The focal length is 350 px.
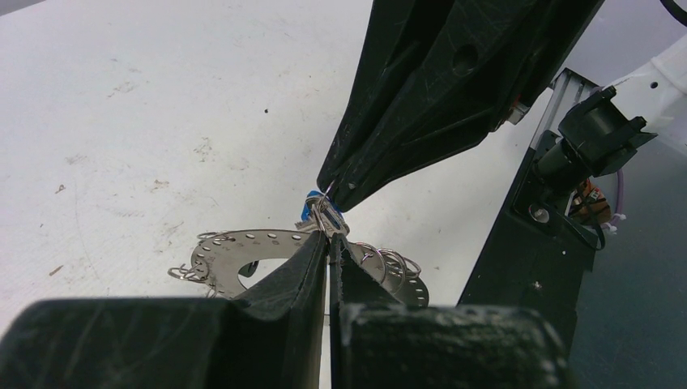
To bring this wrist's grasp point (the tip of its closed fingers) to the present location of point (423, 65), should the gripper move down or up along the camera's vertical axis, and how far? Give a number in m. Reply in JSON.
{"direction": "up", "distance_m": 0.063}

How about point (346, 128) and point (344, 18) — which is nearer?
point (346, 128)

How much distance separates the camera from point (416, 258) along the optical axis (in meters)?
0.41

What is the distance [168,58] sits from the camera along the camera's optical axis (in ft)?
1.63

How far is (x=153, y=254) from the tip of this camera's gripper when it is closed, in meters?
0.28

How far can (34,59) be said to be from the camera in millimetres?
447

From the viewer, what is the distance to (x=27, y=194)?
0.36 meters

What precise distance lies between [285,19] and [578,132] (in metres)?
0.48

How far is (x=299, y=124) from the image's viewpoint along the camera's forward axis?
18.96 inches

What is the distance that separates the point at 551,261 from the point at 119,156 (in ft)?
1.78

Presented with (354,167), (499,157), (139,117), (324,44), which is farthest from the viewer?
(324,44)

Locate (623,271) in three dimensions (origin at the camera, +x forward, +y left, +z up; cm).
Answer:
(46.5, -37.8, -9.8)

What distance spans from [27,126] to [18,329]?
503 millimetres

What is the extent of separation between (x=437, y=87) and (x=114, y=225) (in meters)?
0.37

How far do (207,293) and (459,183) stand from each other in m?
0.35

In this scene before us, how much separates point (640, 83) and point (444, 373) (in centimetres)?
48.5

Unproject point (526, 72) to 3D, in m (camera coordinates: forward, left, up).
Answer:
(0.131, -0.069, 0.047)

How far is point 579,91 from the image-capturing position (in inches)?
26.33

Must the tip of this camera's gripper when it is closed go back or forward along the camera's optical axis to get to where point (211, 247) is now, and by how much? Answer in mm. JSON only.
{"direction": "forward", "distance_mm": 36}

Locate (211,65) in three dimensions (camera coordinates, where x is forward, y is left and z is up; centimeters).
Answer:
(50.6, 18.8, 19.4)

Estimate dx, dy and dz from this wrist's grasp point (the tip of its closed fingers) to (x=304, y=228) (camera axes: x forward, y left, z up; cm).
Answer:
(1.7, 1.3, 0.3)

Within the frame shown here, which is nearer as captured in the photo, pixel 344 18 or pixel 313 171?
pixel 313 171

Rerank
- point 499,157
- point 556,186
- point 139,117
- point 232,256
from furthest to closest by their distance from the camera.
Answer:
point 499,157 → point 556,186 → point 139,117 → point 232,256

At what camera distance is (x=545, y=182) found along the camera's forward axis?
0.50 meters

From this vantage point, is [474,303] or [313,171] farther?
[313,171]

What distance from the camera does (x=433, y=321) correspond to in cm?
3.2

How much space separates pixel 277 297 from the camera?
0.08m
